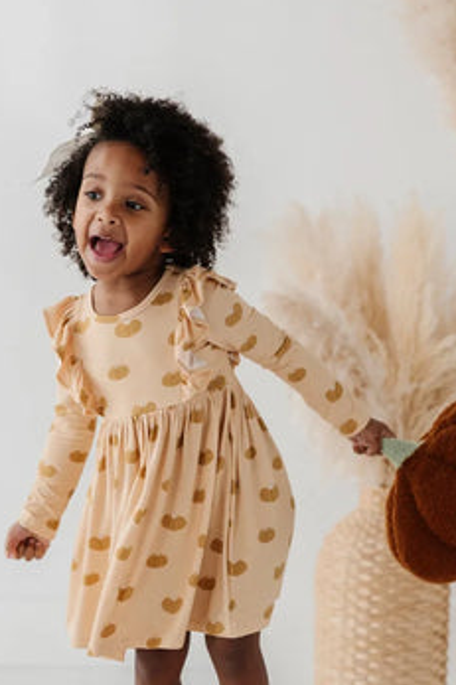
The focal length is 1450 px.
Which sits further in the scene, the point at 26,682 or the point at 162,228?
the point at 26,682

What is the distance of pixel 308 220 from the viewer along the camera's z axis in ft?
7.25

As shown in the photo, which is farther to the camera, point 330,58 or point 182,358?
point 330,58

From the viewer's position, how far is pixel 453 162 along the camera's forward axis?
2.50m

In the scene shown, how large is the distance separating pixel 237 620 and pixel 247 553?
7 centimetres

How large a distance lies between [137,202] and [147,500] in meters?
0.32

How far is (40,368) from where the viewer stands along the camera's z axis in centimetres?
252

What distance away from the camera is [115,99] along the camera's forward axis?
1.63 meters

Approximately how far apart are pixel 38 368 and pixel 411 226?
0.71 m

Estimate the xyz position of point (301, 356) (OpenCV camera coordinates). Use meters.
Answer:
(0.08, 0.02, 1.67)

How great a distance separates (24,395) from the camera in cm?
253

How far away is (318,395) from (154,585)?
0.94 ft

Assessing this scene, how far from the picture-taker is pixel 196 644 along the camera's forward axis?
2575 mm

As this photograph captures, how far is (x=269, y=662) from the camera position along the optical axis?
2535 mm

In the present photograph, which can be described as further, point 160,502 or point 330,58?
point 330,58

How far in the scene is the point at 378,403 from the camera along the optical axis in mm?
2172

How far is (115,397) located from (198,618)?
0.26m

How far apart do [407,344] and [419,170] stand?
42 cm

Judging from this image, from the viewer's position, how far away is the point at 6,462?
253 cm

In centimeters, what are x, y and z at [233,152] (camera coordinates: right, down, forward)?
(1, -33, 249)

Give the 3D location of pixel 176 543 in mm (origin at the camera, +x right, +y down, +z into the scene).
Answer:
(-56, 220, 1580)
